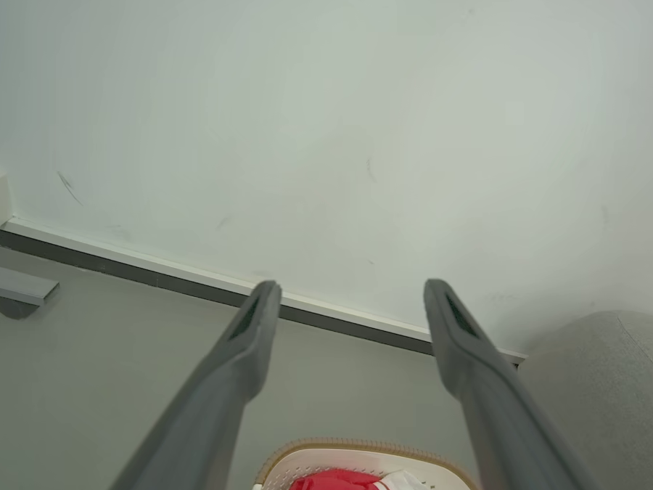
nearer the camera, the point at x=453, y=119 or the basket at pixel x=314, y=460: basket at pixel x=314, y=460
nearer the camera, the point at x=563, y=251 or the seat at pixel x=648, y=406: seat at pixel x=648, y=406
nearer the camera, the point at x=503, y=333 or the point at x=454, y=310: point at x=454, y=310
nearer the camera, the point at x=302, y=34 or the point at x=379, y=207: point at x=302, y=34
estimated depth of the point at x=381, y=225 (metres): 0.635
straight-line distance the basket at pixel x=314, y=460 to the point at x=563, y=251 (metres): 0.574
